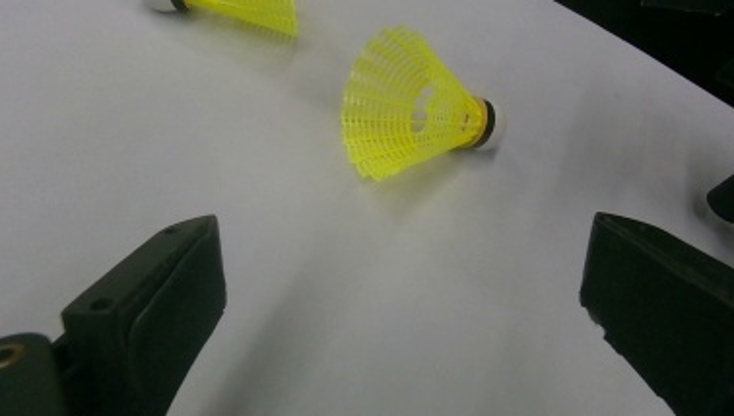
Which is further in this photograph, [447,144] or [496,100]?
[496,100]

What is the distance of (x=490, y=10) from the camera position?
317 mm

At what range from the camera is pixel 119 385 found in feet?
0.205

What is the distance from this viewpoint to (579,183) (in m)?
0.238

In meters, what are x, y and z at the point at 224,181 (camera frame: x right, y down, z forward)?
(-0.061, -0.011, 0.178)

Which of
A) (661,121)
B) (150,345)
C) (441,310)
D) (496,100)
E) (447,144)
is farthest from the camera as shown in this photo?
(661,121)

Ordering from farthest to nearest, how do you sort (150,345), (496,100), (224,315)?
(496,100) > (224,315) > (150,345)

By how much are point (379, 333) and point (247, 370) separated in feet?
0.162

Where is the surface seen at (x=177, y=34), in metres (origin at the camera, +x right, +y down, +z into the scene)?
(-0.100, -0.091, 0.219)

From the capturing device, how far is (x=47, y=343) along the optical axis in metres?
0.061

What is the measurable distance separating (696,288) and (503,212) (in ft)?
0.491

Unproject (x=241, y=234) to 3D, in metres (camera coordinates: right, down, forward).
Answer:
(-0.050, 0.010, 0.168)

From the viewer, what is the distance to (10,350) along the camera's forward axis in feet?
0.196

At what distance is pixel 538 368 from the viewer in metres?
0.170

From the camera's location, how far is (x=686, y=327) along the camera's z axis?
0.210ft

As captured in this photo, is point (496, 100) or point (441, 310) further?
point (496, 100)

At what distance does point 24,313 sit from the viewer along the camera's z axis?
0.132 m

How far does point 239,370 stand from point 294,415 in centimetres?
2.3

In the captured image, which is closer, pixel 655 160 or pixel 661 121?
pixel 655 160

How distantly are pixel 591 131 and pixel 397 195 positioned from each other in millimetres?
151

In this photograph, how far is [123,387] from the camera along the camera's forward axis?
0.205 feet

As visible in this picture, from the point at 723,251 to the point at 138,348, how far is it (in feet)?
0.966

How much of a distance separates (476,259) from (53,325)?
0.162m
